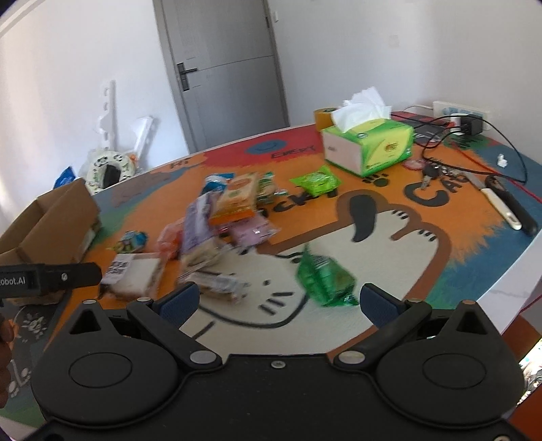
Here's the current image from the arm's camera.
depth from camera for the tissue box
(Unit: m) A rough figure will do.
0.34
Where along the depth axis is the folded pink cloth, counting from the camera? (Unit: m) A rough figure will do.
no folded pink cloth visible
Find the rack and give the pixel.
rack not visible
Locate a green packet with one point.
[323, 276]
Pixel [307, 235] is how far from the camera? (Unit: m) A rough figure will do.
0.28
